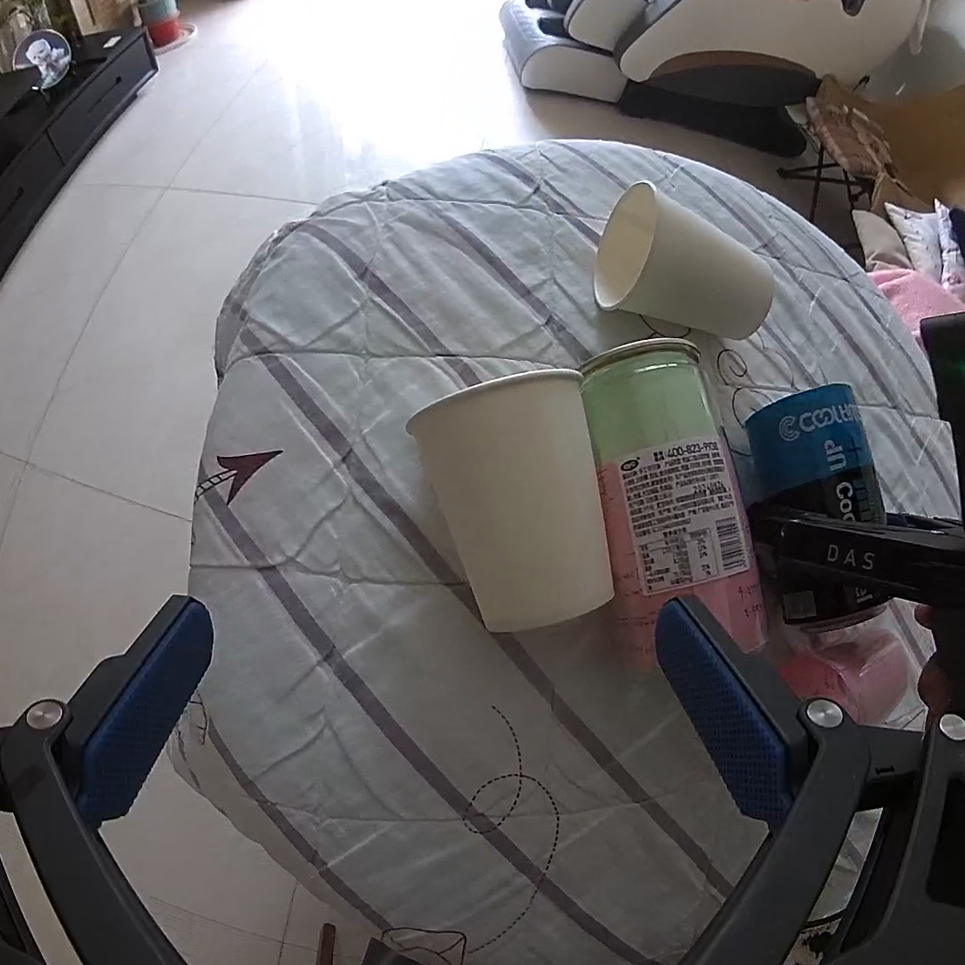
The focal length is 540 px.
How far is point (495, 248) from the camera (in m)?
0.288
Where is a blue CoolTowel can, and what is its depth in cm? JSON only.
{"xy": [812, 455], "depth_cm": 20.0}
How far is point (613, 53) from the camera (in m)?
1.231
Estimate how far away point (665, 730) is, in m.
0.210
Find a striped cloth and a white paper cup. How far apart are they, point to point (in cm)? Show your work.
Striped cloth: pixel (521, 809), depth: about 19.4 cm
White paper cup: pixel (507, 447), depth: about 18.7 cm
Offset across the image: about 16.0 cm
Depth offset = 19.4 - 18.7 = 0.7 cm
Distance = sqrt(offset across the image^2 + depth offset^2) = sqrt(16.0^2 + 0.7^2) = 16.0 cm
